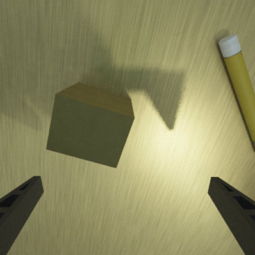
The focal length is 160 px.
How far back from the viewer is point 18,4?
0.334 feet

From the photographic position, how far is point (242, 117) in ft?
0.447

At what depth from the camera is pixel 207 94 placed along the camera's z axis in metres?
0.128

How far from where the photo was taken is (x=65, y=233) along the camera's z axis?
18.5cm

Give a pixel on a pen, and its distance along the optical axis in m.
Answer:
[246,96], 0.120 m

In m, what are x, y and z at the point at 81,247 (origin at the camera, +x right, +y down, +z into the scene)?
(-0.055, 0.140, 0.195)

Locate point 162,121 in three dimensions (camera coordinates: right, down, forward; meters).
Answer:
(0.028, -0.005, 0.136)

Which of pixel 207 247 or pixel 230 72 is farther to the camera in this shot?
pixel 207 247

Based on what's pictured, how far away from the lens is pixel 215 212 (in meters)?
0.176

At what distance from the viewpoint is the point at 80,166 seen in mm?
151

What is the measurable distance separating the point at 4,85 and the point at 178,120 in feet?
0.456

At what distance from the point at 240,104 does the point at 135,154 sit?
0.090 meters

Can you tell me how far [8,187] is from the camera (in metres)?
0.159

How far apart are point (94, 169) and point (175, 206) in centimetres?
9.1

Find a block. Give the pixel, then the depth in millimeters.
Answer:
[90,124], 87 millimeters

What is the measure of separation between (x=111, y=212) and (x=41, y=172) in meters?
0.082

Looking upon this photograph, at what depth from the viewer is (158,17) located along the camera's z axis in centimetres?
10.7
